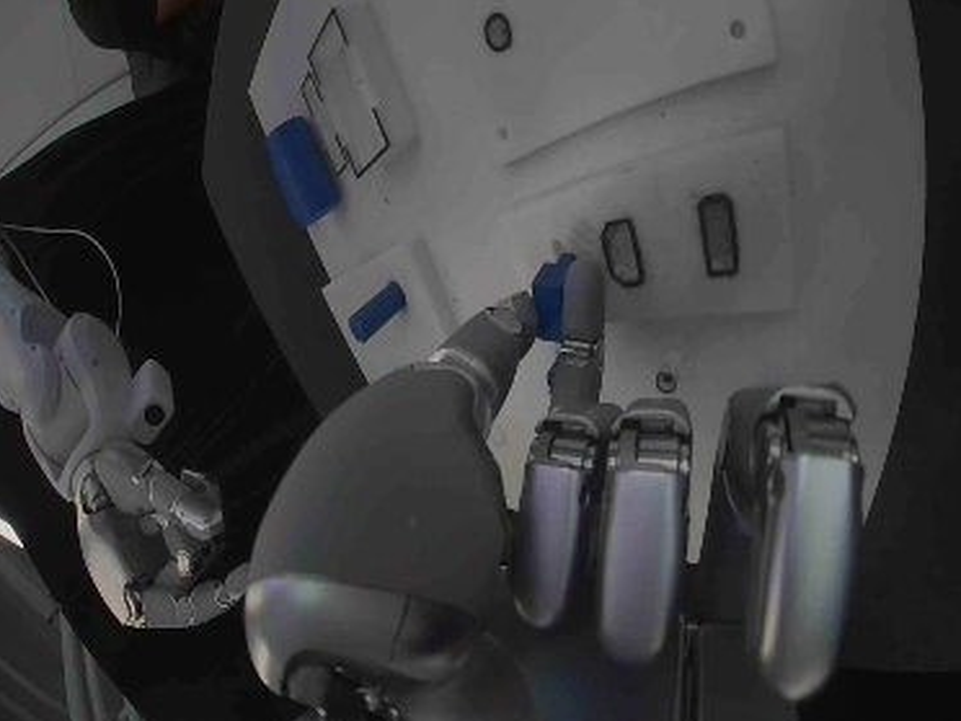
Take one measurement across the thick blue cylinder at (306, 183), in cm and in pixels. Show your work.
Physical size ≈ 6.0 cm
Edges: (281, 126), (321, 216)
Size in the image = √((321 - 281)² + (216 - 126)²) = 98 px
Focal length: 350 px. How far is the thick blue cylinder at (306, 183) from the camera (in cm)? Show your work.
Distance from the camera = focal length · physical size / size in the image = 350 · 6.0 / 98 = 21.4 cm
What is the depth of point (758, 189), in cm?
8.8
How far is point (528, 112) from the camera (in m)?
0.122
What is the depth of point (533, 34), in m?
0.104
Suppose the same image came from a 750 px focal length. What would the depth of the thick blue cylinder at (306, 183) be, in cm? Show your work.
Distance from the camera = focal length · physical size / size in the image = 750 · 6.0 / 98 = 45.9 cm
